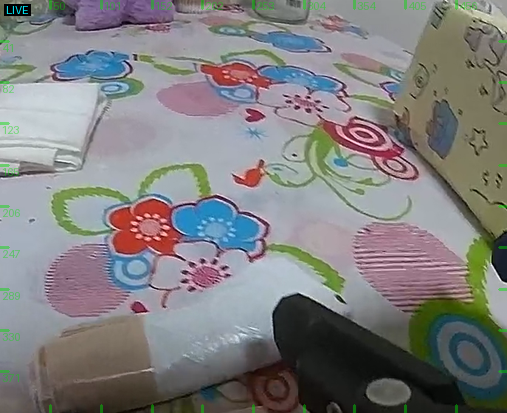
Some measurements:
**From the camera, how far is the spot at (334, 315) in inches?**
around 3.6 inches

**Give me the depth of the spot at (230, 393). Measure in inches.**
around 5.1 inches

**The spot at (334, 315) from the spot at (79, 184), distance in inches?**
around 6.4 inches

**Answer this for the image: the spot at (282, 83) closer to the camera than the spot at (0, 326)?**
no

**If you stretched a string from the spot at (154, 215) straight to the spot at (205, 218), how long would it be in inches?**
around 0.9 inches

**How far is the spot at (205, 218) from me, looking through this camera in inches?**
around 7.9 inches

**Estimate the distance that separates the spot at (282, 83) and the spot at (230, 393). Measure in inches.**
around 10.9 inches

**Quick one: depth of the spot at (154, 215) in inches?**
around 7.8 inches

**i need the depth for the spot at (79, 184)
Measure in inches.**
around 8.4 inches

